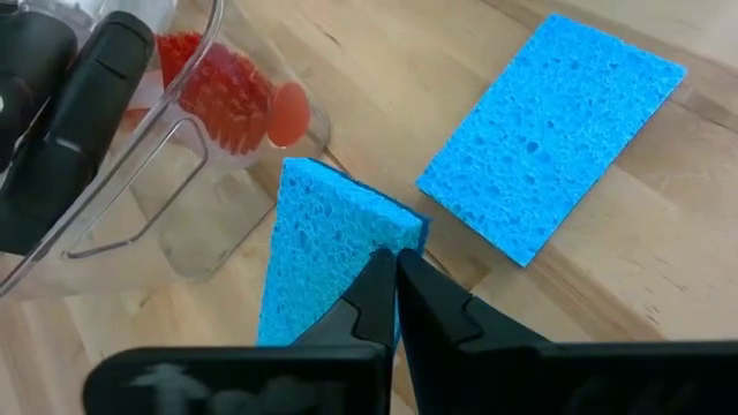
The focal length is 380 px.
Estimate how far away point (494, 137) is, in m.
0.170
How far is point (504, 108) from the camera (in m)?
0.171
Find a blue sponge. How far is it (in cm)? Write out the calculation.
Location: (582, 87)
Edges: (470, 226), (621, 40)
Apparent size = sqrt((621 - 470)^2 + (226 - 40)^2) = 240 px
True size: about 10.2 cm
Depth = focal length * true size / apparent size = 380 * 10.2 / 240 = 16.1 cm
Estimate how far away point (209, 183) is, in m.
0.176
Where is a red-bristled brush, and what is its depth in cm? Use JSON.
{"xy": [249, 111], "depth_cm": 16.2}
